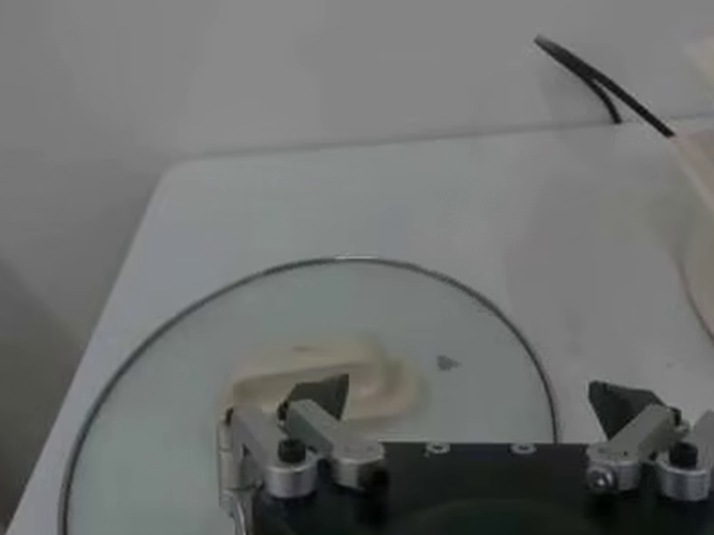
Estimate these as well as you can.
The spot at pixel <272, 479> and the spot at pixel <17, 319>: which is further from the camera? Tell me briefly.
The spot at pixel <17, 319> is further away.
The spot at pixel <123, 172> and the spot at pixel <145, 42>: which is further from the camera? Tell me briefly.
The spot at pixel <123, 172> is further away.
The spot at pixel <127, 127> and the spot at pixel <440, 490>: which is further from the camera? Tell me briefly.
The spot at pixel <127, 127> is further away.
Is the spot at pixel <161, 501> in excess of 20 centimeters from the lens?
yes
